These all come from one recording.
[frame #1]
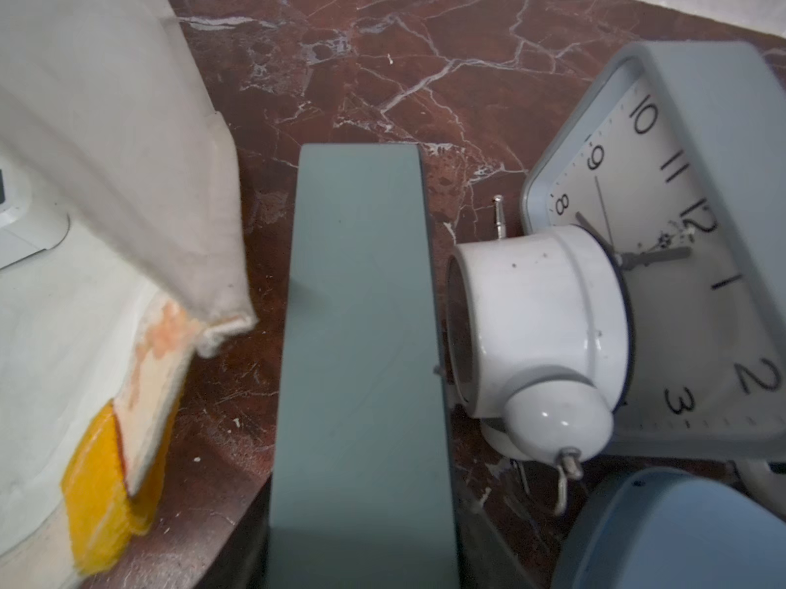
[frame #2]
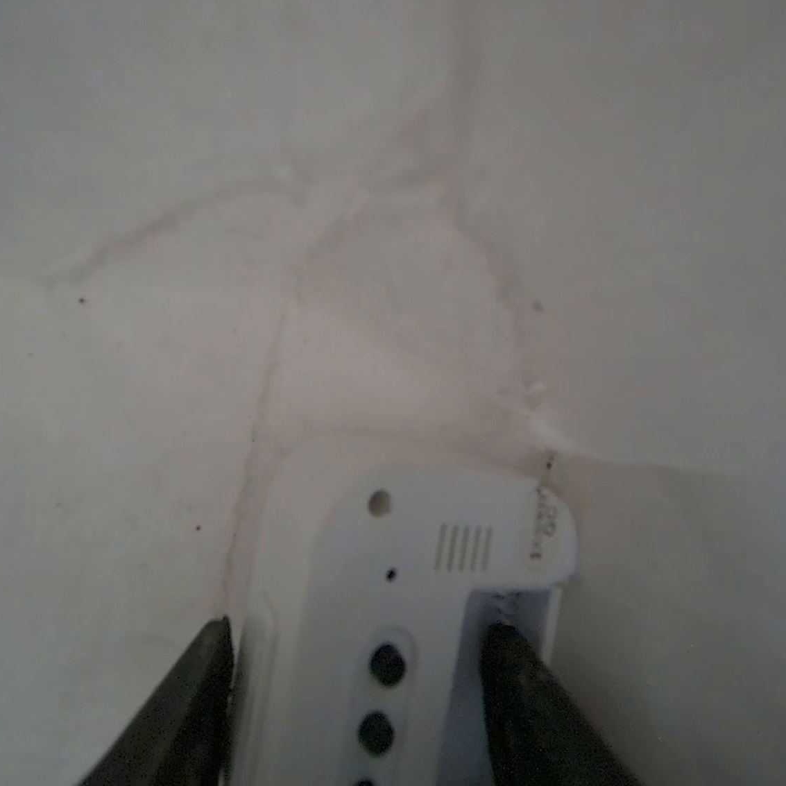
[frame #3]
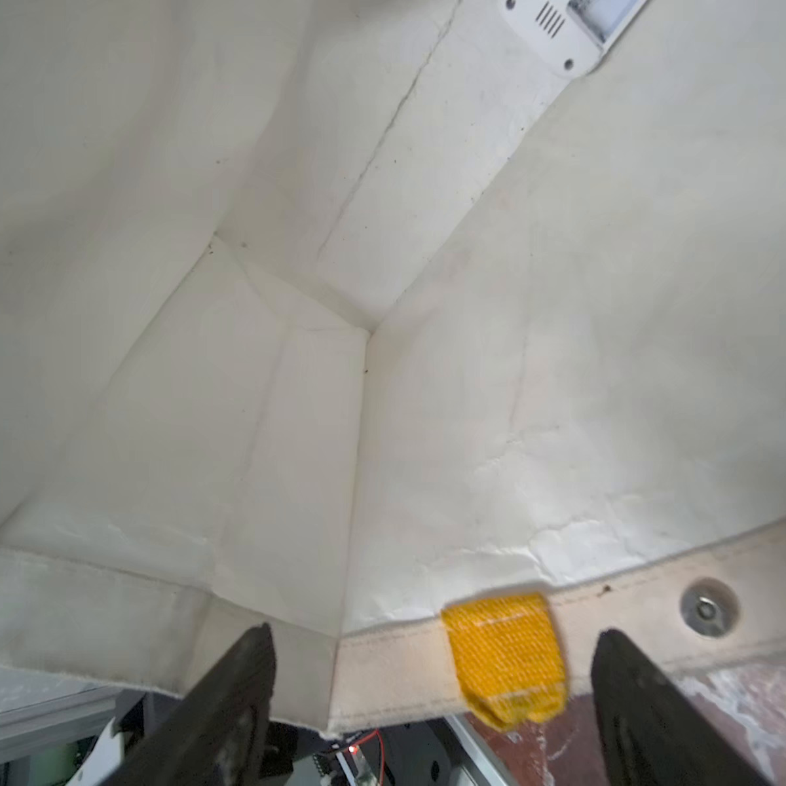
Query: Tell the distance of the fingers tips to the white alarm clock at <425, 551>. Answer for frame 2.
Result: 0.035 m.
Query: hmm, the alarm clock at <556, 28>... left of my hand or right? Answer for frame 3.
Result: Right.
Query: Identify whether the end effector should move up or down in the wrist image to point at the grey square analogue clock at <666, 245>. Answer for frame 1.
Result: Up.
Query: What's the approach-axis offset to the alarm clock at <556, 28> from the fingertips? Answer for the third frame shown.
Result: 0.182 m.
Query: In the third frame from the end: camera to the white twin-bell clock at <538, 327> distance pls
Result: 0.116 m.
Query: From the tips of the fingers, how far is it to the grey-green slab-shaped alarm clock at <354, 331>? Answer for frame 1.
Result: 0.043 m.
